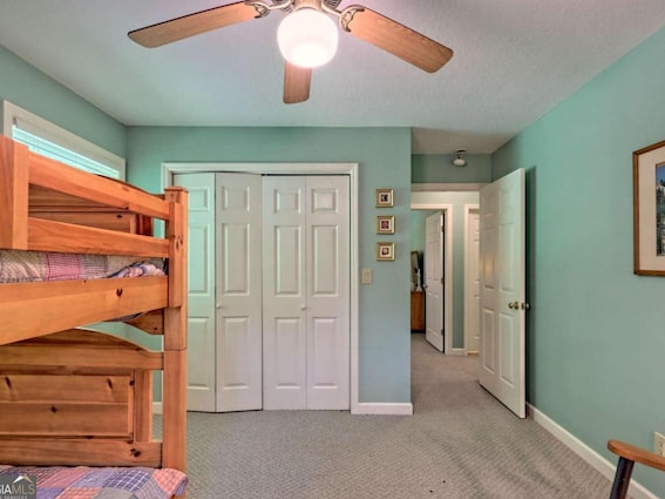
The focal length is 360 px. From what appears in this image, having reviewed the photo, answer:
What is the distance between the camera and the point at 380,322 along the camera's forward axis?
9.64ft

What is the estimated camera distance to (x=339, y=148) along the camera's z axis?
2.95 m

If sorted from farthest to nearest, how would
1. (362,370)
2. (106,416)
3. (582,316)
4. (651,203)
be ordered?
(362,370), (582,316), (651,203), (106,416)

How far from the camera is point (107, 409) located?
4.60ft

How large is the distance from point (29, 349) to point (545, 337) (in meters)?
3.05

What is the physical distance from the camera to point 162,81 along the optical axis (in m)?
2.20

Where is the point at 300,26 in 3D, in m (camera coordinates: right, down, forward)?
(-0.09, -0.67, 1.07)

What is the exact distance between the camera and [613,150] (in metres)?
2.00

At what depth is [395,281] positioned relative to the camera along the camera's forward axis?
294cm

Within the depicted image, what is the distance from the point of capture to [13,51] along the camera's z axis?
1.90 m

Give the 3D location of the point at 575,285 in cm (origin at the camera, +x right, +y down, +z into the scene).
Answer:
(159, 24, 232)

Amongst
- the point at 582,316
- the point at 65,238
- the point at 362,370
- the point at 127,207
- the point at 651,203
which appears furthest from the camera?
the point at 362,370

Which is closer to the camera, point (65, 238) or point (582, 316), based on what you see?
point (65, 238)

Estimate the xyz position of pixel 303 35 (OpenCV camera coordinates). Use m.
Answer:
(-0.09, -0.64, 1.07)

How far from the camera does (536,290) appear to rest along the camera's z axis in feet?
9.14

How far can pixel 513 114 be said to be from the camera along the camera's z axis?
266cm

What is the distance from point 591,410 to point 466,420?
88 centimetres

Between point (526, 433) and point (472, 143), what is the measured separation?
7.94 feet

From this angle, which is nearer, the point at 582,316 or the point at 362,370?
the point at 582,316

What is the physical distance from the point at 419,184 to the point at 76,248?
310 cm

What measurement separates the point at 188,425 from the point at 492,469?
2129 millimetres

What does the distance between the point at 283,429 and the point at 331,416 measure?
1.34 ft

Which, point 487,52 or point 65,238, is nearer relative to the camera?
point 65,238
